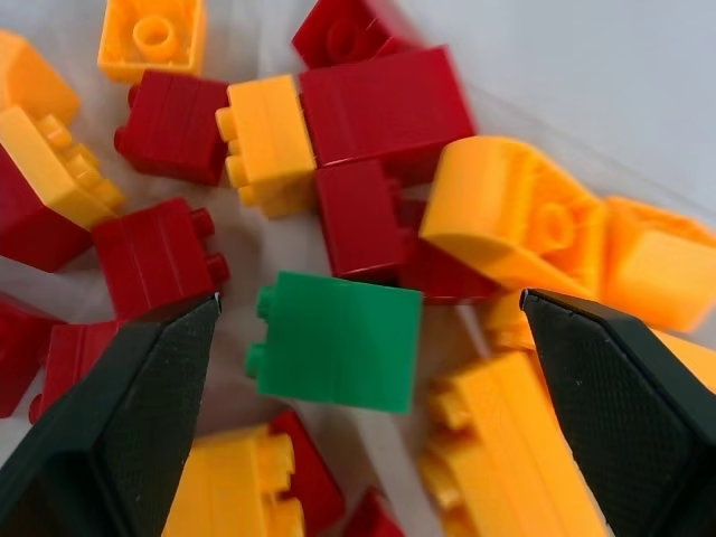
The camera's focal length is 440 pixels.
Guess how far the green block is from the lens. 4.0 in
